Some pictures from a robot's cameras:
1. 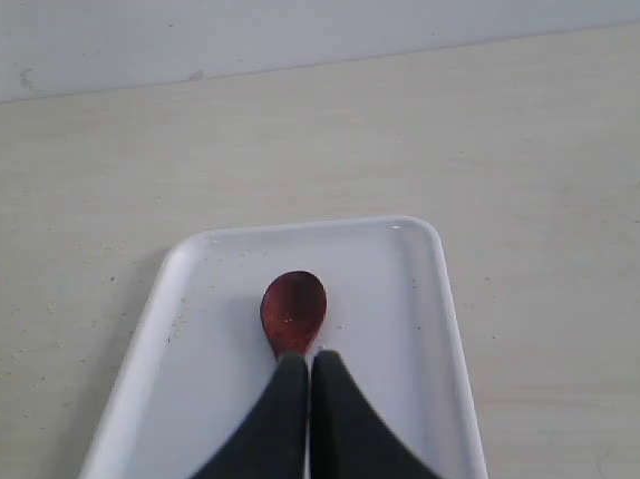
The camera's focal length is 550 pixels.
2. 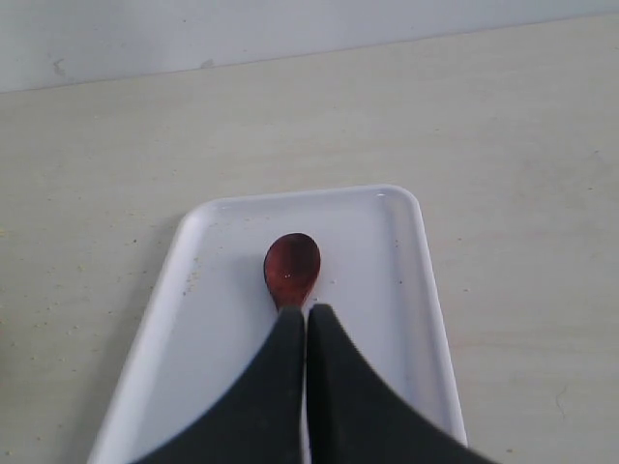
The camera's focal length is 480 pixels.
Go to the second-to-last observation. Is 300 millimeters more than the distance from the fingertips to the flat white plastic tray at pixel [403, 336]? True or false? true
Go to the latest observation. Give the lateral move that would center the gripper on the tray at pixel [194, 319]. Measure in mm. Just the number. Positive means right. -76
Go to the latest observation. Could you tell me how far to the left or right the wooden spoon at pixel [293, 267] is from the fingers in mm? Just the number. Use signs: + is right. -7
